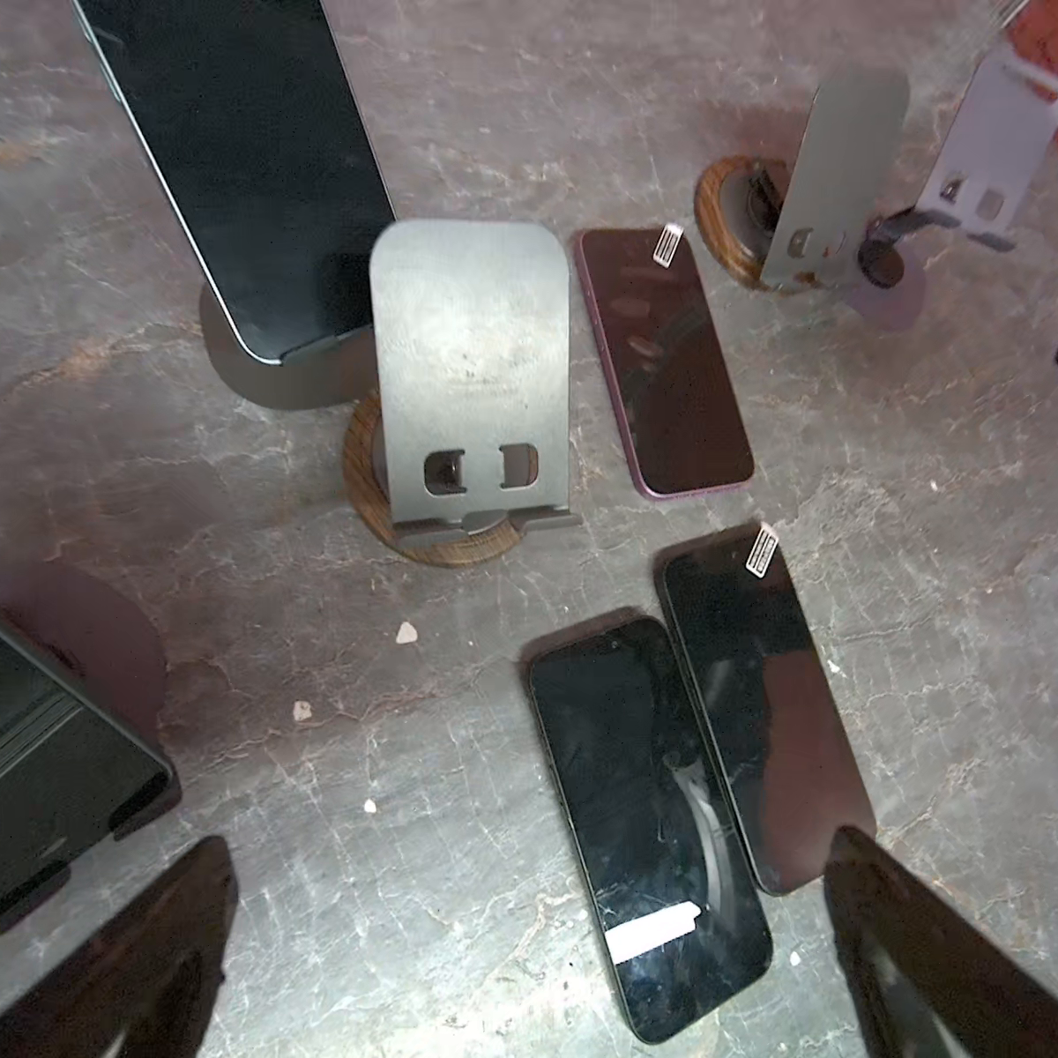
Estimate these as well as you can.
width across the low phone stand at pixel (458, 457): 7 centimeters.
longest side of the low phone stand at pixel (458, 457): 13 centimeters.
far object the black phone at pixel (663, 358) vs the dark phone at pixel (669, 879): The black phone.
